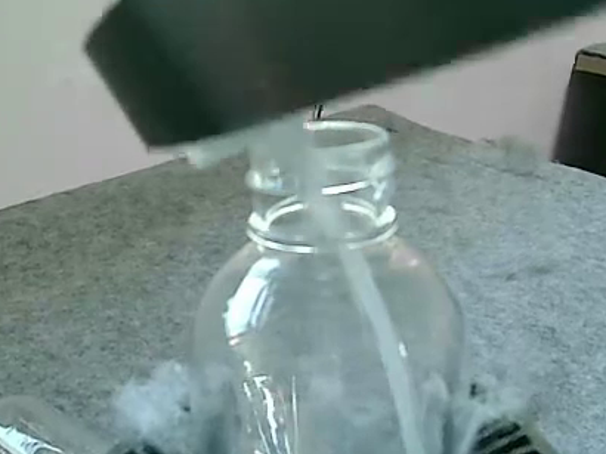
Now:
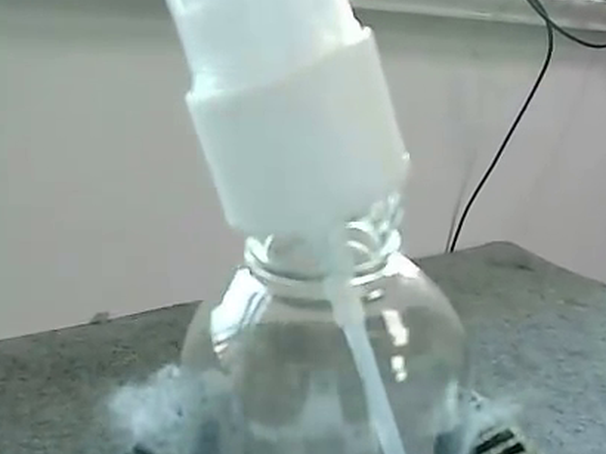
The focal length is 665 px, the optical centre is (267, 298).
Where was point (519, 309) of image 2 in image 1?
hidden
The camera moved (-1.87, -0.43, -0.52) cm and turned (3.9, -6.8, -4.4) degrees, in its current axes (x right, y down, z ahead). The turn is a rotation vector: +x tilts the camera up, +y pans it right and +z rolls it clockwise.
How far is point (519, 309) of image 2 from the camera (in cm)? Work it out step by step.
Same point in image 1: hidden, so can't triangulate
Estimated depth ≈ 58.4 cm
